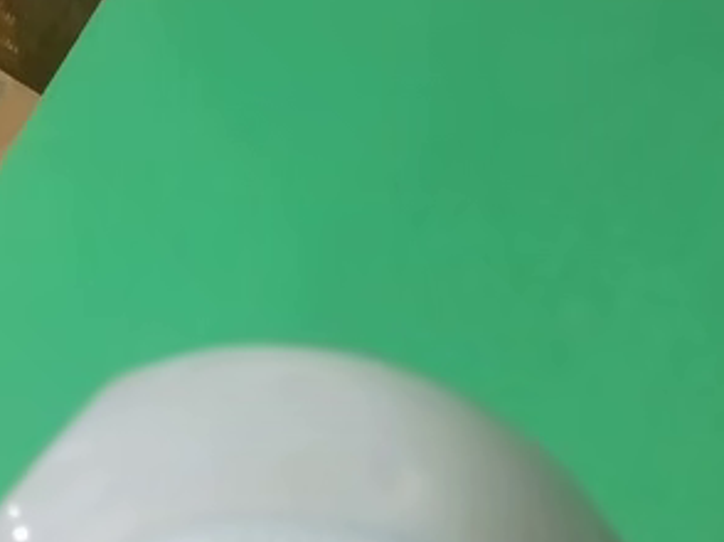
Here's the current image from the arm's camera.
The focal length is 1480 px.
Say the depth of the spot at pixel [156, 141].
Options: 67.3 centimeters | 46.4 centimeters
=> 67.3 centimeters
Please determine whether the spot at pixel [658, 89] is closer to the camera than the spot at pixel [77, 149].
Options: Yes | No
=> Yes
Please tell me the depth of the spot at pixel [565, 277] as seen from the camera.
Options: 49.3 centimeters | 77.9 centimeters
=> 49.3 centimeters
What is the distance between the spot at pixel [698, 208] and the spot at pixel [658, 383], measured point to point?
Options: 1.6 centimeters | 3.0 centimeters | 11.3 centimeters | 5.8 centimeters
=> 5.8 centimeters
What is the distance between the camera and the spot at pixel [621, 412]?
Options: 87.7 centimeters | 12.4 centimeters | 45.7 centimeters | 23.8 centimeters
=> 45.7 centimeters
